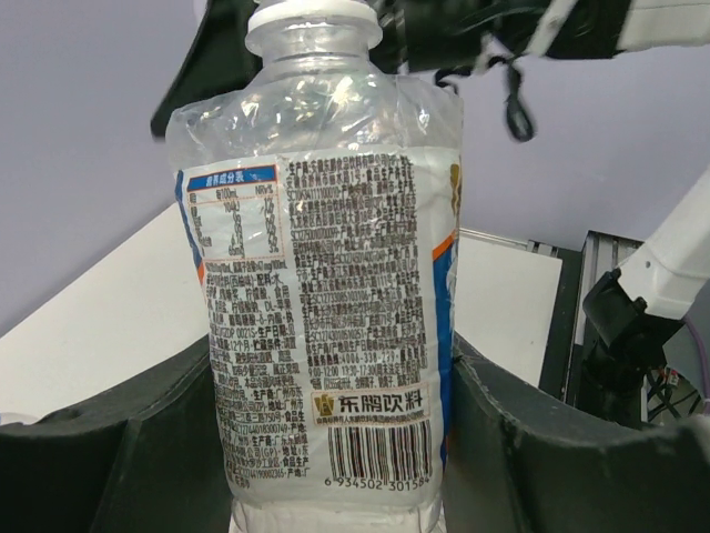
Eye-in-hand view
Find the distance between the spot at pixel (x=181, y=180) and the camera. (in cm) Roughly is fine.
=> 9 centimetres
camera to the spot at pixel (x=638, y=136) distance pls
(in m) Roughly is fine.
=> 0.68 metres
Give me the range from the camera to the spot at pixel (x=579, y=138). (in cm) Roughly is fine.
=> 72 centimetres
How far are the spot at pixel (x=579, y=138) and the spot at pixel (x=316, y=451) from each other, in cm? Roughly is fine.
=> 75 centimetres
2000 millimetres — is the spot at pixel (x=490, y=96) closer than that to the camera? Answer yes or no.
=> yes
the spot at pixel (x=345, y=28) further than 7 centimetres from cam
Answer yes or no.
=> yes
